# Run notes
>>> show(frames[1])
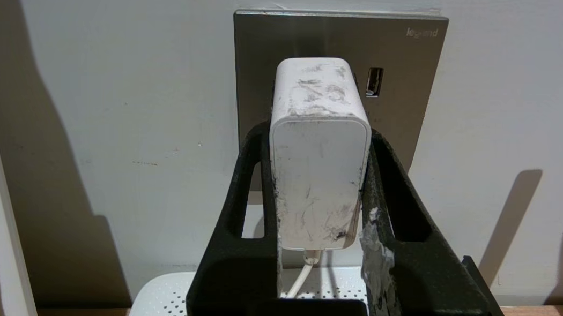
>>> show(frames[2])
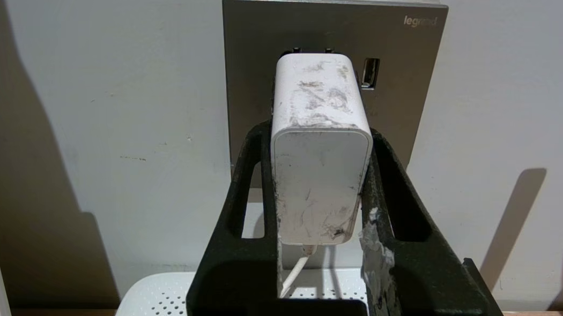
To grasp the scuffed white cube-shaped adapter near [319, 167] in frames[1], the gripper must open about 1.2 inches.
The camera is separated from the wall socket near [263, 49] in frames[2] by 5.5 inches.
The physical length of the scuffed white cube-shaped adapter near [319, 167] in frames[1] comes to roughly 2.8 inches.
